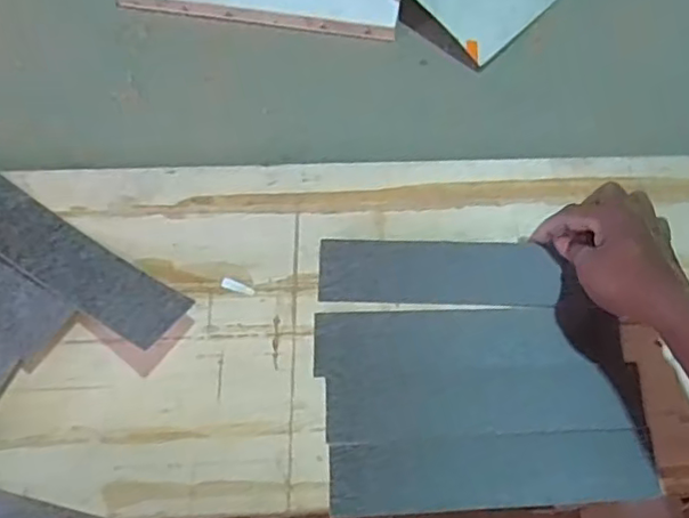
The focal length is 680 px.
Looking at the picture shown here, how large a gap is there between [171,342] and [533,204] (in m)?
0.34

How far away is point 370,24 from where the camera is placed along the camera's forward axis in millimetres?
723

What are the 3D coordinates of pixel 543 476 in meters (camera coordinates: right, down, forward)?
(0.158, 0.173, 0.514)

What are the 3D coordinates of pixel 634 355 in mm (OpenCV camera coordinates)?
(241, 79, 535)

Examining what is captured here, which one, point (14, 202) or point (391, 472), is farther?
point (14, 202)

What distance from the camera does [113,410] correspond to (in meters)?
0.57

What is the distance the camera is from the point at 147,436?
0.56 meters

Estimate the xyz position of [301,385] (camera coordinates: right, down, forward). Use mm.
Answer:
(-34, 104, 560)

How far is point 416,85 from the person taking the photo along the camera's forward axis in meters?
0.71

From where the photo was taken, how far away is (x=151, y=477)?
0.54 m

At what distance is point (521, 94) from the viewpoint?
705 millimetres

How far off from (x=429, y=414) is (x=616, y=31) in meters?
0.47

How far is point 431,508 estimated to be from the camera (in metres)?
0.51

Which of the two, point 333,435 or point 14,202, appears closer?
point 333,435

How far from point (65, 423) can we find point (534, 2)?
60.6cm

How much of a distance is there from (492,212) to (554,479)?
239 mm

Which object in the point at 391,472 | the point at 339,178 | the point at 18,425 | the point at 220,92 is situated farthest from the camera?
the point at 220,92

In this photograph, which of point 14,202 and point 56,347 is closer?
point 56,347

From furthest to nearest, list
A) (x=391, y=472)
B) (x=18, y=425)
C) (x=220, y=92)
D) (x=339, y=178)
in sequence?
(x=220, y=92)
(x=339, y=178)
(x=18, y=425)
(x=391, y=472)

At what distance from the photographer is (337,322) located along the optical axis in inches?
22.77

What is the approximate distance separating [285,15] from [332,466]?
46.7 cm

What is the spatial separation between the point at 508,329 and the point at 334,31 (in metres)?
0.36

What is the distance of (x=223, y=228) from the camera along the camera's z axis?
2.077ft
